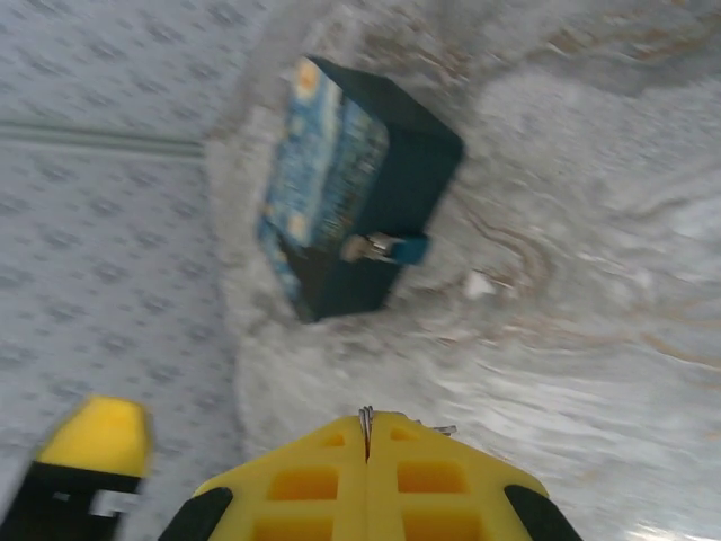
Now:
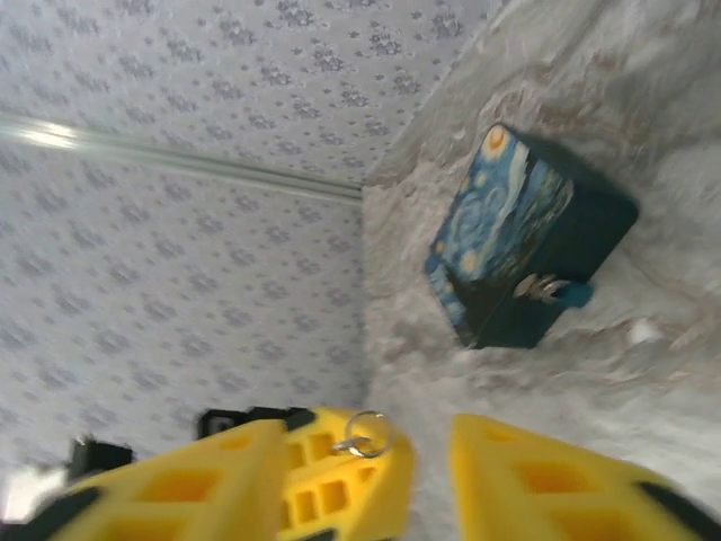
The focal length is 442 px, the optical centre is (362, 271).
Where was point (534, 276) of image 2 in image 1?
[362, 238]
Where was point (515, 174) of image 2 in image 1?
[330, 118]
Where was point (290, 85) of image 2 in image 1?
[74, 18]
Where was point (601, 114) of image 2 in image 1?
[419, 42]
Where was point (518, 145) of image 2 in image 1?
[330, 84]
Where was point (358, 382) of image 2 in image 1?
[228, 359]
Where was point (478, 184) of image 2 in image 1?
[296, 132]
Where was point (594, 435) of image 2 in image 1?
[441, 398]
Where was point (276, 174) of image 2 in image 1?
[92, 134]
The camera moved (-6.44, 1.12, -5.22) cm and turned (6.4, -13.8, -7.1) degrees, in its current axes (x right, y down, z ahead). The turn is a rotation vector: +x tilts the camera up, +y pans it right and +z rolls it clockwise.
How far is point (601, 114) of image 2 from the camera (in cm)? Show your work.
In image 1: (419, 42)
Lens distortion: small
With the camera's turn undone = (419, 42) rotated by (-6.4, 13.8, 7.1) degrees = (553, 104)
Parallax in x = 553 - 601 = -48 px
Pixels from centre = 553 - 362 = 191 px
Depth = (focal length * move right - pixels from centre * move ahead) / parallax = (442 * (-6.44) - 191 * (-5.22)) / (-48) = (-2846.48 - (-997.02)) / (-48) = -1849.46 / (-48) = 38.5 cm
